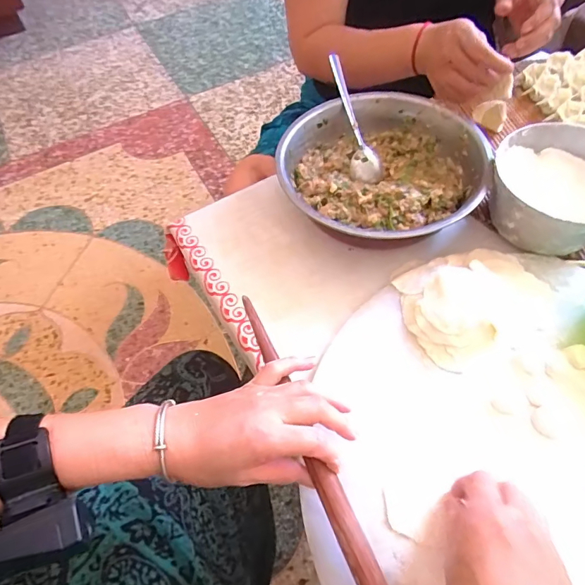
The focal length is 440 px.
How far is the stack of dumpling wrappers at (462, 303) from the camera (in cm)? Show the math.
Edge pixels: (410, 333), (547, 284)
Physical span across the view ≈ 15.1 cm
Apparent span = √((547 - 410)² + (333 - 284)²) = 145 px
Distance from the camera = focal length × physical span / apparent span = 440 × 15.1 / 145 = 45.8 cm
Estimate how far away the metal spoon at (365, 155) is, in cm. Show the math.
Edge pixels: (338, 56), (362, 181)
Physical span across the view ≈ 16.7 cm
Apparent span = √((362 - 338)² + (181 - 56)²) = 127 px
Distance from the camera = focal length × physical span / apparent span = 440 × 16.7 / 127 = 57.9 cm
